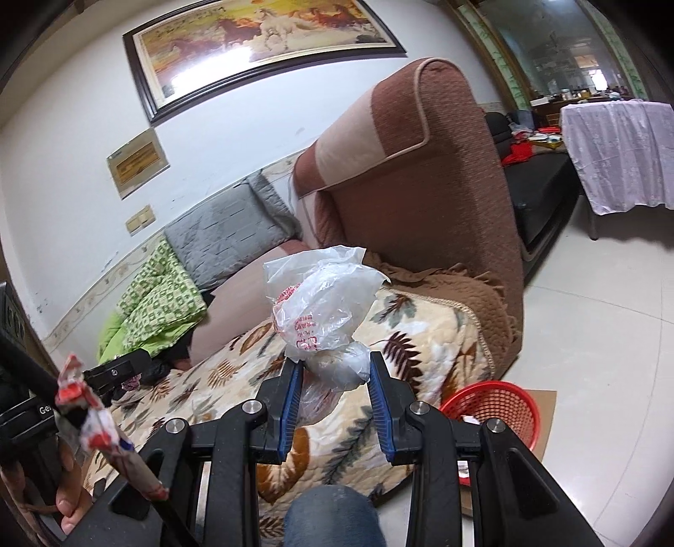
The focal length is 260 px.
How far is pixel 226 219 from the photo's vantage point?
1072 mm

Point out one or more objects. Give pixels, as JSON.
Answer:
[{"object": "clear plastic bag", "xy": [322, 306]}]

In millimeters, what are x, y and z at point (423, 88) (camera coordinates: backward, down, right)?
(-373, -404, 182)

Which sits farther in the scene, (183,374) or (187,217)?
(187,217)

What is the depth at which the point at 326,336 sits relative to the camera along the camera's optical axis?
0.342ft

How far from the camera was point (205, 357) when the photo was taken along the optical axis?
3.144 ft

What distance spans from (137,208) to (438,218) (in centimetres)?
134.3

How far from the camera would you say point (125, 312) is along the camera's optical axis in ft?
3.10

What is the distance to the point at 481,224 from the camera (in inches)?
18.99

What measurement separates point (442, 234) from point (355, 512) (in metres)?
0.61

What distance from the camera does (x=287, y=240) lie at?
118.5 centimetres

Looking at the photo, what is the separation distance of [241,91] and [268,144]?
39.4 centimetres

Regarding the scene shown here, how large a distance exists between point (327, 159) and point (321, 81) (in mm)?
961

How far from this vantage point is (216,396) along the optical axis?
643 mm

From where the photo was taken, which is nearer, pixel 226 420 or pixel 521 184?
pixel 226 420

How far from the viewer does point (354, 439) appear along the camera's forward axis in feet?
1.29

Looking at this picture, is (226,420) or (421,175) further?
(421,175)

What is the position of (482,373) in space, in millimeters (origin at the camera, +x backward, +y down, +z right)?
(-474, 181, 327)
